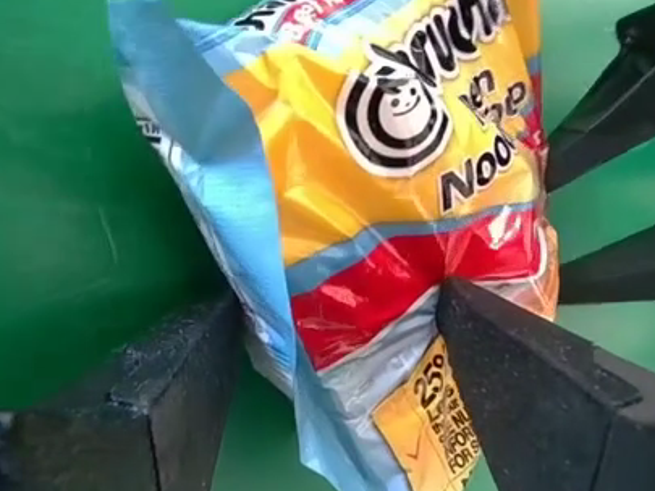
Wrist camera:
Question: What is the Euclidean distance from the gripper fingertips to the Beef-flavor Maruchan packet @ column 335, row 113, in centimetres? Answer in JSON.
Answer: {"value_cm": 4.2}

